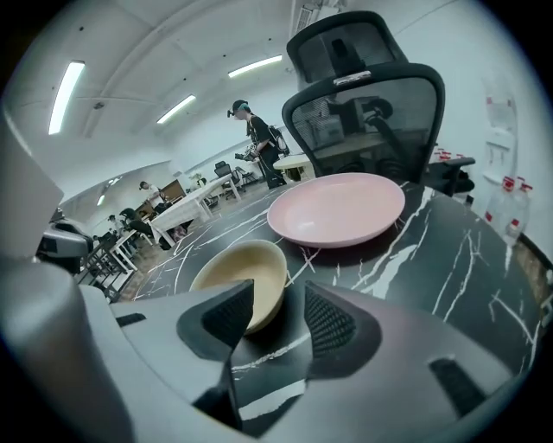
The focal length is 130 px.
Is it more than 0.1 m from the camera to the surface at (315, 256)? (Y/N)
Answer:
Y.
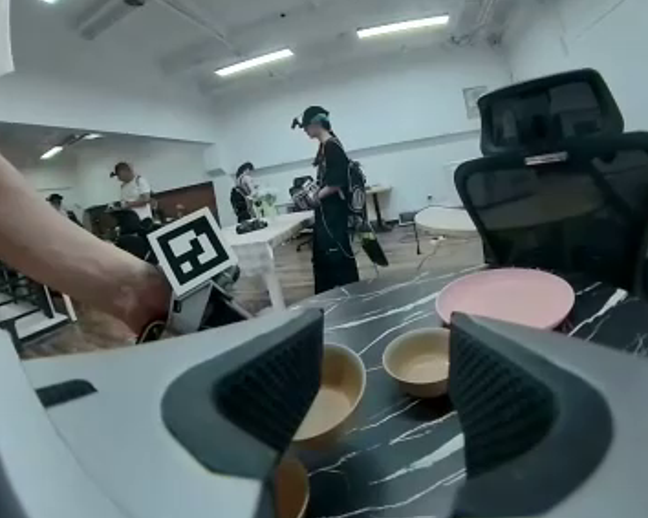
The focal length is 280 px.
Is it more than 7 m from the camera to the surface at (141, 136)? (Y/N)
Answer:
N.
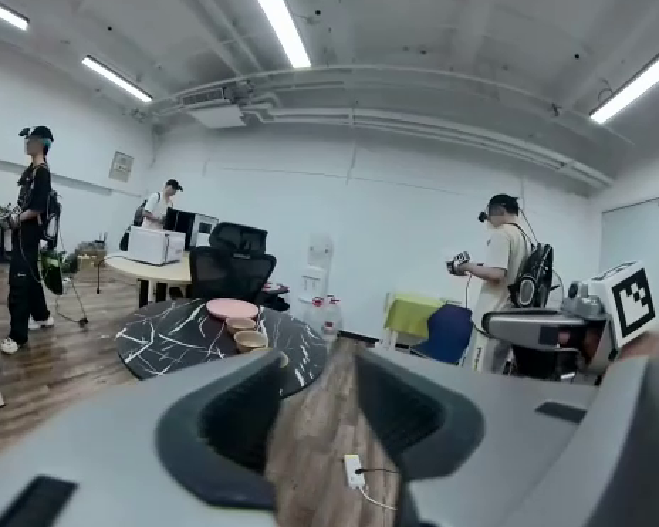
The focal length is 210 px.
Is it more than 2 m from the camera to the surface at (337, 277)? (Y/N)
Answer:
Y.
